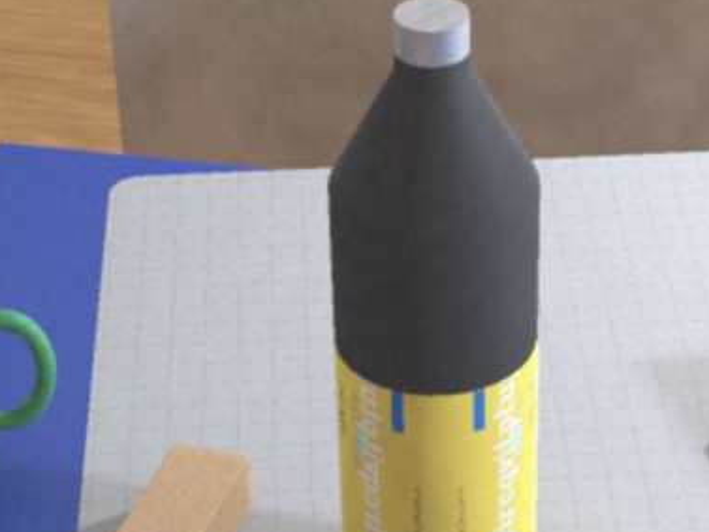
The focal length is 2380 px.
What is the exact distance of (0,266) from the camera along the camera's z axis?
4.454 feet

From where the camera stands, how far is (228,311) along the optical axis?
131.3cm

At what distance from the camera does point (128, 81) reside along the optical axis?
1.718 meters

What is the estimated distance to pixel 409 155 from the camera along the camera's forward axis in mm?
942

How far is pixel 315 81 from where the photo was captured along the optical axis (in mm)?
1681

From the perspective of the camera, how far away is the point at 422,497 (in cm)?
101.9

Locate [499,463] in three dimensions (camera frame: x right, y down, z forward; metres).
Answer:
(0.062, 0.085, 1.018)

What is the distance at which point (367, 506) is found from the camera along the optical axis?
40.85 inches

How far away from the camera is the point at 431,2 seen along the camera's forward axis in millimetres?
944

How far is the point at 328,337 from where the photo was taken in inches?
50.78
